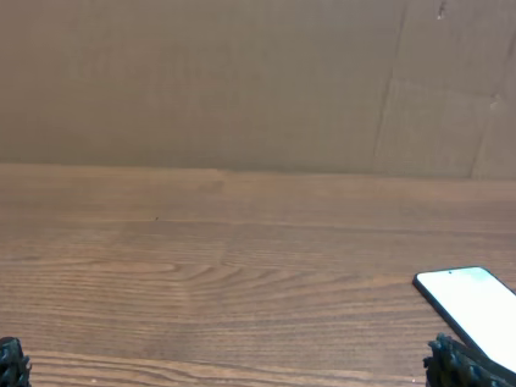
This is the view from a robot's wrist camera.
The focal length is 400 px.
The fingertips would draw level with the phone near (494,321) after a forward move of 183 mm.
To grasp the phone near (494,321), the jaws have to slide right.
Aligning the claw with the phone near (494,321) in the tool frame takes 228 mm right and 144 mm down.
